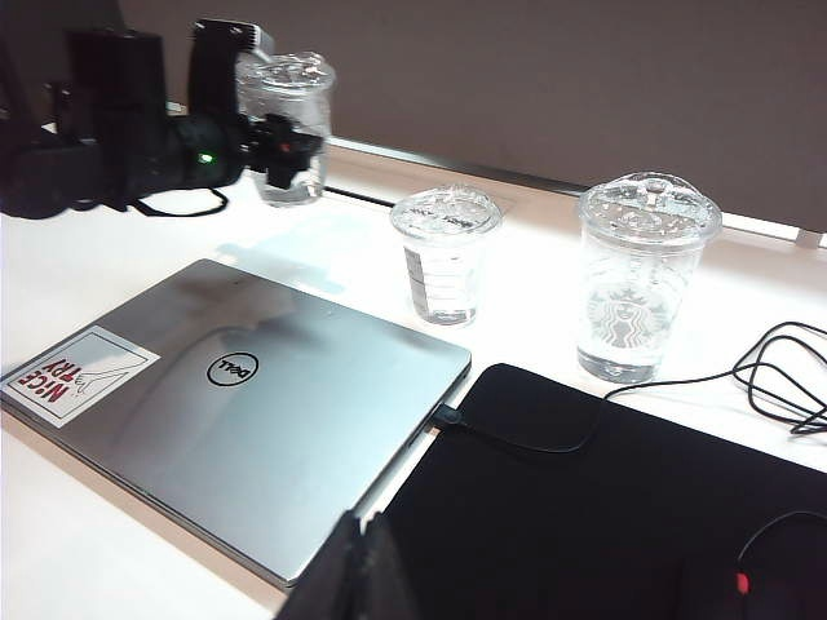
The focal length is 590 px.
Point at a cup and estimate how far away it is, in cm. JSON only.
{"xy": [648, 222], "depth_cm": 39.6}
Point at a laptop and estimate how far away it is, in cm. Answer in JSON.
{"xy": [246, 401], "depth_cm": 44.5}
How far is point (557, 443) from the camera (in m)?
0.421
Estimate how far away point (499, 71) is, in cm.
71.3
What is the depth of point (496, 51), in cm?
69.9
